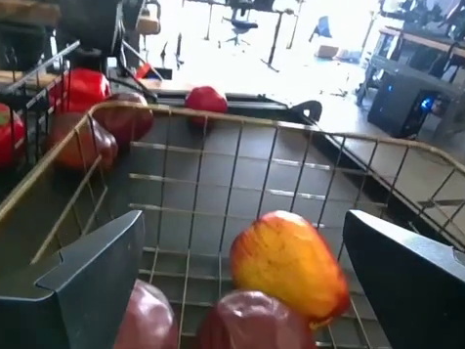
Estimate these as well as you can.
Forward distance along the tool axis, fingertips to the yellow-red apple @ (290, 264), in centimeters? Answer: 8.3 cm
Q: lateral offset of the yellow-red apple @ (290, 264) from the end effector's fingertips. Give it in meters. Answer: right by 0.034 m
